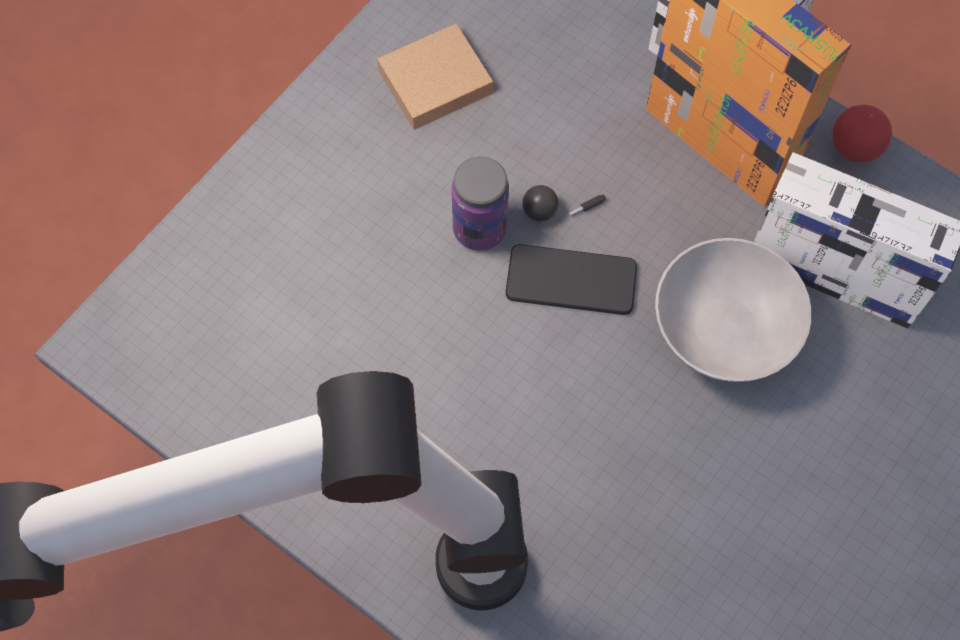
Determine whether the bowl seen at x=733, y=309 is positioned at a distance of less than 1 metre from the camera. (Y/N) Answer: N
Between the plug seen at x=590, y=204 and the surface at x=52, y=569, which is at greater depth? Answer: The plug seen at x=590, y=204 is deeper.
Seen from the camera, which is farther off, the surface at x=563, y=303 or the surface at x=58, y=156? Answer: The surface at x=58, y=156 is the more distant one.
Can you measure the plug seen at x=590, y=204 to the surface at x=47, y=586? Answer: Somewhere around 0.79 metres.
